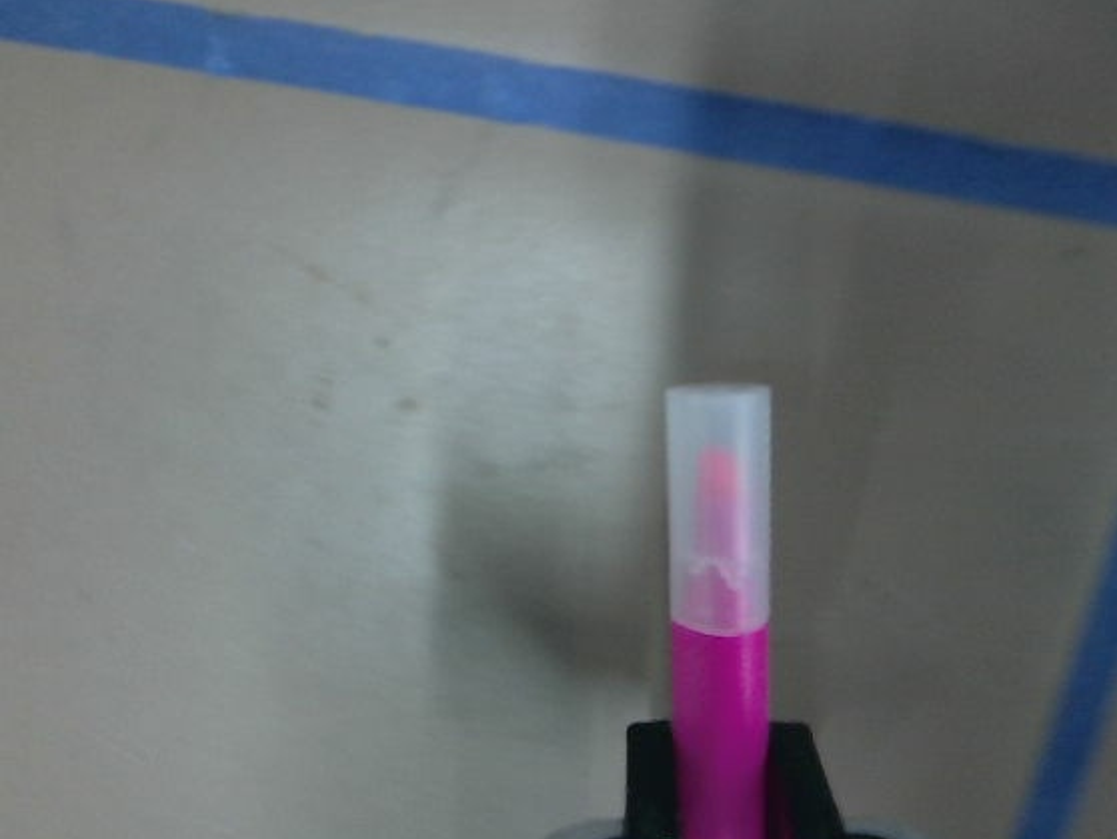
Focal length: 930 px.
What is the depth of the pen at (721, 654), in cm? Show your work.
Real size ≈ 1.4 cm
Edges: (673, 654), (767, 654)
Size in pixels = 767 - 673 = 94 px
Depth = focal length × real size / size in pixels = 930 × 1.4 / 94 = 13.9 cm
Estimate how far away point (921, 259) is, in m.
0.155
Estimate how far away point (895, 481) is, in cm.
16.3
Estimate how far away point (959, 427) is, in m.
0.161
